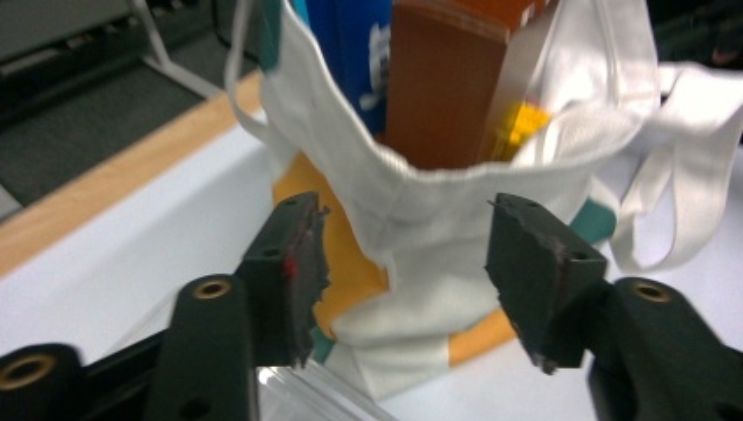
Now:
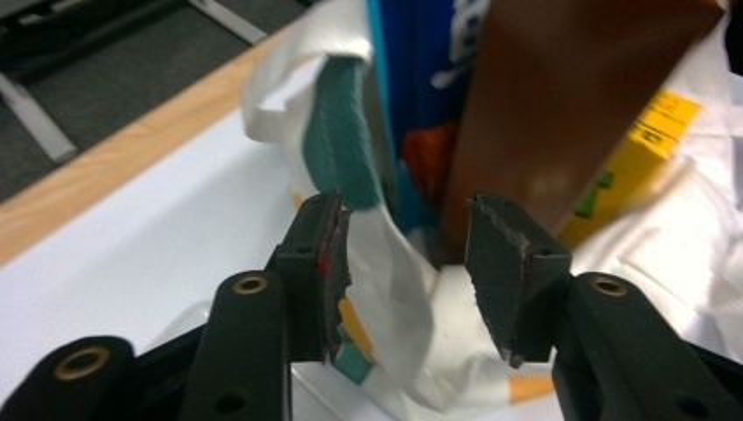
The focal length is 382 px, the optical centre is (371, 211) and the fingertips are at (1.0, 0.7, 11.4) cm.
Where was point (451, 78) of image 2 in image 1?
[373, 102]
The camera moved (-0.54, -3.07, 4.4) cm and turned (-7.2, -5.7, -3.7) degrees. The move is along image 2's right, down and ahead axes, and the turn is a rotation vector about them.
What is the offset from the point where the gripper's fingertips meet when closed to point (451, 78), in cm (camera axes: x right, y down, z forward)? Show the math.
In image 1: (373, 102)
Lens distortion: small
Without the rotation = (373, 102) rotated by (7.2, 5.7, 3.7) degrees = (421, 49)
Parallax in x = 421 − 451 = -30 px
Pixels from centre = 421 − 371 = 50 px
Depth = (focal length × move right − pixels from centre × move ahead) / parallax = (382 × (-0.54) − 50 × 4.4) / (-30) = (-206.28 − 220) / (-30) = -426.28 / (-30) = 14.2 cm
Right of the camera = (x − centre x) × depth / focal length = (451 − 371) × 14.2 / 382 = 3.0 cm
Down from the camera = (y − centre y) × depth / focal length = (78 − 211) × 14.2 / 382 = -4.9 cm
From the fingertips = (right, down, depth) − fingertips = (3.0, -4.9, 14.2) − (1.0, 0.7, 11.4) = (2.0, -5.6, 2.8) cm
Between the fingers? no
